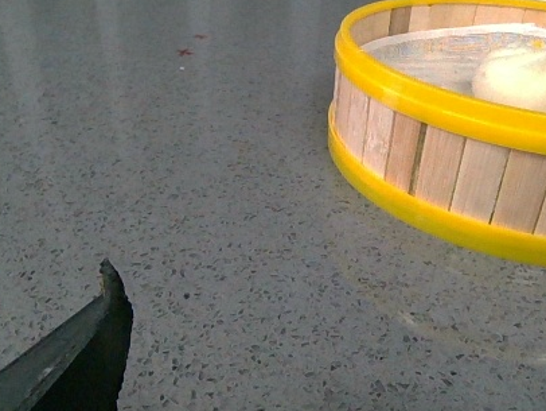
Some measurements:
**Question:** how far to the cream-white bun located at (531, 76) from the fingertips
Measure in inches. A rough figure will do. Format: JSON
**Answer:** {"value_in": 9}

